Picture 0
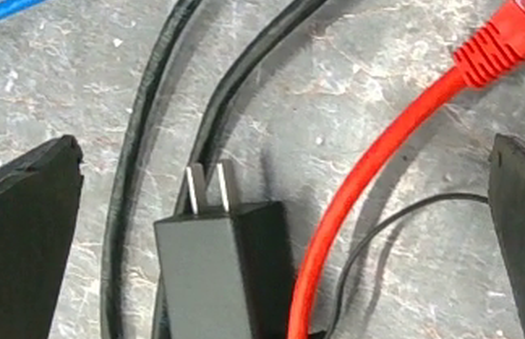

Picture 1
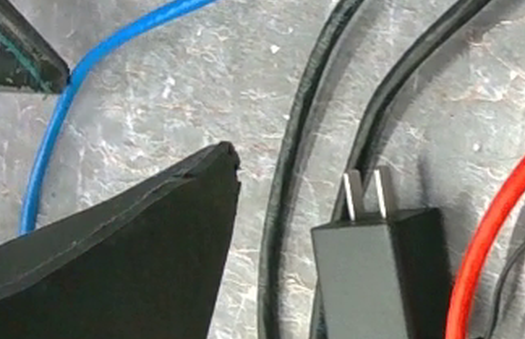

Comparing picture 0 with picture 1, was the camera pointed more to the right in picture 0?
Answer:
Yes
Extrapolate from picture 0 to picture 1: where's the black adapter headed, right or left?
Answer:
Right
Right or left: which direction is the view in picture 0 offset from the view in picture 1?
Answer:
Right
